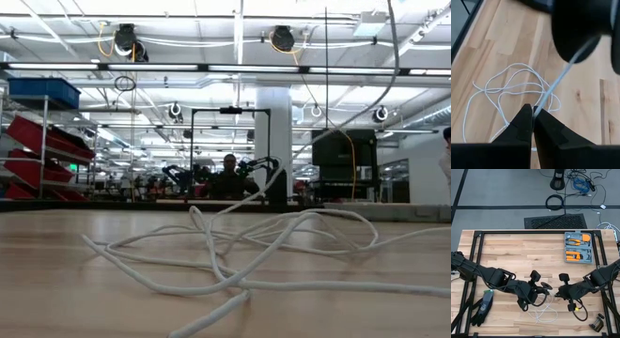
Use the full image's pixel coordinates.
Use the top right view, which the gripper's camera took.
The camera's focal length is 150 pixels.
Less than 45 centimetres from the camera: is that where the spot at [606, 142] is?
Yes.
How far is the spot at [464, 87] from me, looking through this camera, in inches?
The estimated depth of the spot at [464, 87] from the camera is 13.0 inches.
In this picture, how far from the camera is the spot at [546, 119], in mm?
The depth of the spot at [546, 119] is 83 millimetres.
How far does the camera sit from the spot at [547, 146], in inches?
The distance between the lens and the spot at [547, 146] is 2.8 inches.
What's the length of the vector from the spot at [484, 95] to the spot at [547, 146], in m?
Measured in 3D, the distance from the spot at [484, 95] to the spot at [547, 146] is 0.284 metres.
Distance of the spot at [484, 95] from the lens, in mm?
From the lens, the spot at [484, 95] is about 329 millimetres away.
